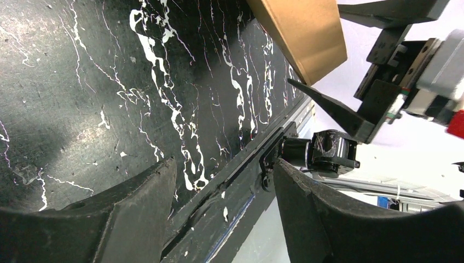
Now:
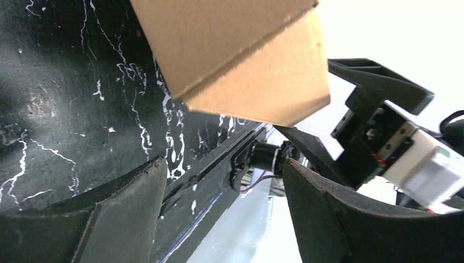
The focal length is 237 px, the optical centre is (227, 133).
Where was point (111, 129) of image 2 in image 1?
[122, 153]
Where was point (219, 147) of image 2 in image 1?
[244, 150]
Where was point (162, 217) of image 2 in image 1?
[192, 228]
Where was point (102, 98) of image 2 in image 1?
[108, 127]
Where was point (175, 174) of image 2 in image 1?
[198, 185]
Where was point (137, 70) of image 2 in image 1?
[139, 94]
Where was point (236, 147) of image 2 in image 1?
[264, 147]
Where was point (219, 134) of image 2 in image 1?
[240, 138]
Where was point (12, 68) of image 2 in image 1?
[20, 117]
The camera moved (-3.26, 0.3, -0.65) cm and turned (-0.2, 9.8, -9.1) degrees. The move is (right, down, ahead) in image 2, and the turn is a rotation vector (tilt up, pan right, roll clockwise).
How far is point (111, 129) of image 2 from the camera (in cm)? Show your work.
In image 1: (122, 153)
Lens distortion: small
Without the rotation = (122, 153) rotated by (0.2, -9.8, 9.1) degrees = (67, 132)
Parallax in x = 67 - 111 = -44 px
Pixels from centre = 67 - 227 = -160 px
Depth = (focal length * move right - pixels from centre * move ahead) / parallax = (237 * (-3.26) - (-160) * (-0.65)) / (-44) = (-772.62 - 104) / (-44) = -876.62 / (-44) = 19.9 cm
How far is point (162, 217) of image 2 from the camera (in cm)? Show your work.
In image 1: (192, 228)
Lens distortion: small
Without the rotation = (192, 228) rotated by (0.2, -9.8, 9.1) degrees = (134, 221)
Parallax in x = 134 - 162 = -28 px
Pixels from centre = 134 - 227 = -93 px
Depth = (focal length * move right - pixels from centre * move ahead) / parallax = (237 * (-3.26) - (-93) * (-0.65)) / (-28) = (-772.62 - 60.45) / (-28) = -833.07 / (-28) = 29.8 cm
